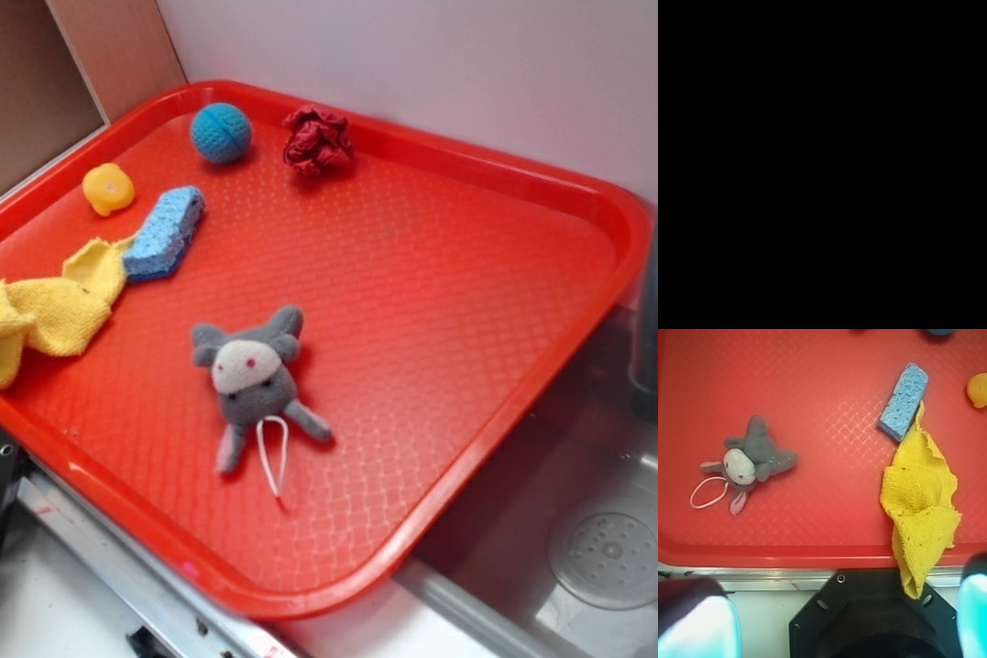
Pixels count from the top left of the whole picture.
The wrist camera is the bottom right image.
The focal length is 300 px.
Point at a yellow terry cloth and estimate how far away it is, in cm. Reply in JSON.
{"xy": [920, 500], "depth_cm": 25.3}
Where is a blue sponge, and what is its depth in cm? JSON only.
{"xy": [903, 402], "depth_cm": 27.2}
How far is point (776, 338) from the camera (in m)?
0.297
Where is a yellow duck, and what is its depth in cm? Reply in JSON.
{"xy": [983, 390], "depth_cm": 28.3}
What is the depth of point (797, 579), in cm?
27.9
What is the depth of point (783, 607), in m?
0.276
